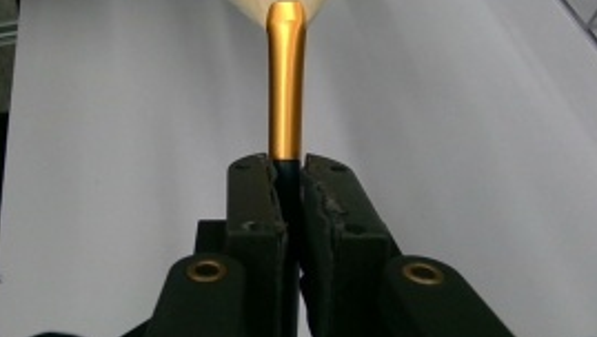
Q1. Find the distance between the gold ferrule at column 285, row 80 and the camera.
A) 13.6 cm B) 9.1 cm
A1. B

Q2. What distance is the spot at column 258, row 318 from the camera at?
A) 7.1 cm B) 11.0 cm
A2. A

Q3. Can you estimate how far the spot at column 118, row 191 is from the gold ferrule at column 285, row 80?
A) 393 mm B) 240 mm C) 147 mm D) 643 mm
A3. C

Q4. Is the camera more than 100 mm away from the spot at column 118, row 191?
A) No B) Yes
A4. B

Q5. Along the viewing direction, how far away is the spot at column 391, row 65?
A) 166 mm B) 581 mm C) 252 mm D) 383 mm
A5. C

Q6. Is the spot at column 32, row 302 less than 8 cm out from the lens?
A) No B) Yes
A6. A

